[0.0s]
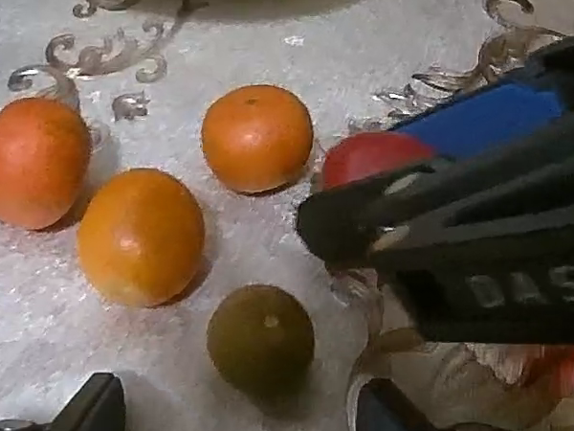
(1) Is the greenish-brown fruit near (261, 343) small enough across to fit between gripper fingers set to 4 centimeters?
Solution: yes
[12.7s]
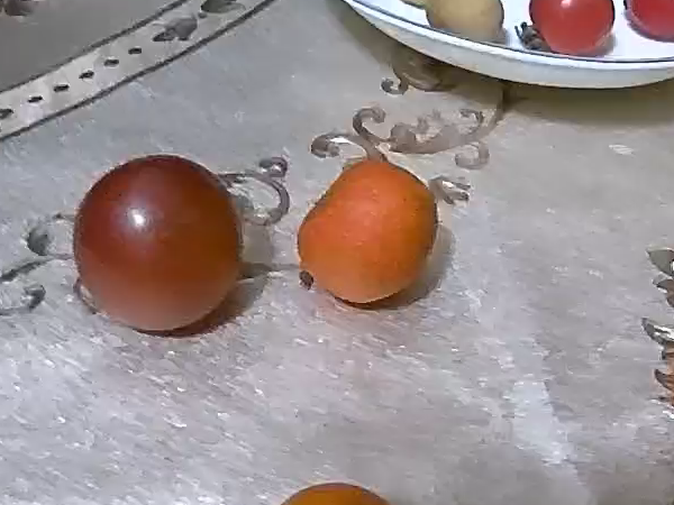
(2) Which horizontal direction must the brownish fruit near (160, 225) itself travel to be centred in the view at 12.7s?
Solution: right
